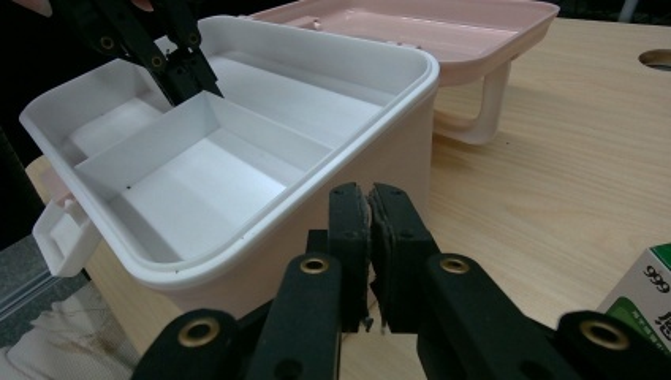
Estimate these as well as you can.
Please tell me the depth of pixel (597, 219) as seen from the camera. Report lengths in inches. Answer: ~9.3 inches
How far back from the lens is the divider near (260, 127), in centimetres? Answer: ~18.9 centimetres
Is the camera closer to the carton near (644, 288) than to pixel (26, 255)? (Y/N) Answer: Y
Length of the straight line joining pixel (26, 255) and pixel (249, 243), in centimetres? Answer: ~159.4 centimetres
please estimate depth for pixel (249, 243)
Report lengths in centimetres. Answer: ~10.2 centimetres
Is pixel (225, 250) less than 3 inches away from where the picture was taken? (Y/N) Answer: N
